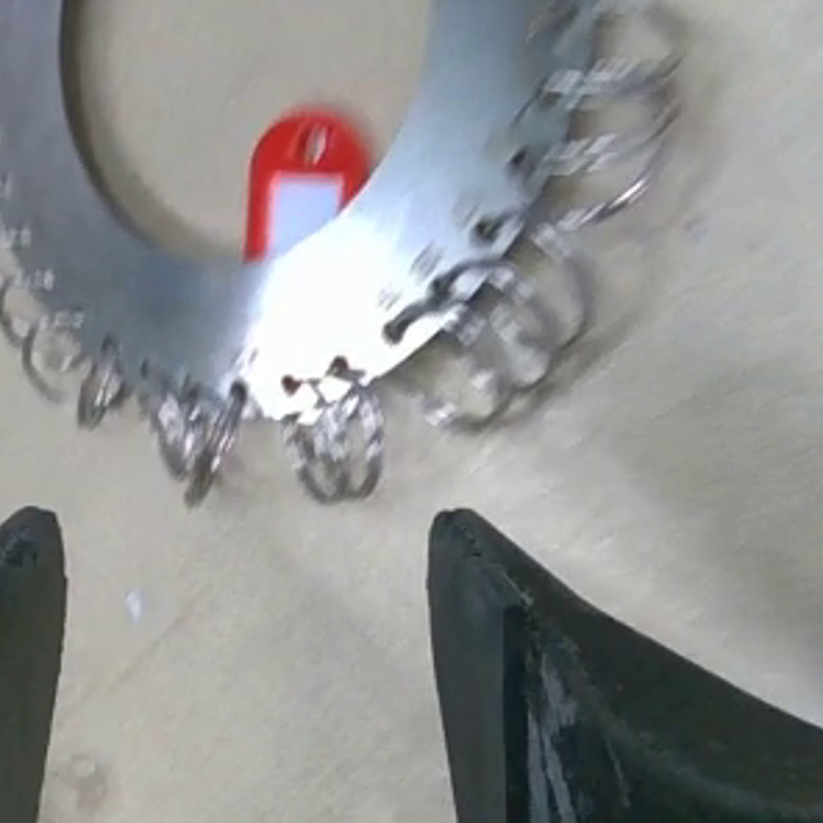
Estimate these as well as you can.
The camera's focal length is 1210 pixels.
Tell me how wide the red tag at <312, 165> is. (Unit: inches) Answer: 1.0 inches
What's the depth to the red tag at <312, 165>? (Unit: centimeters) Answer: 20.8 centimeters
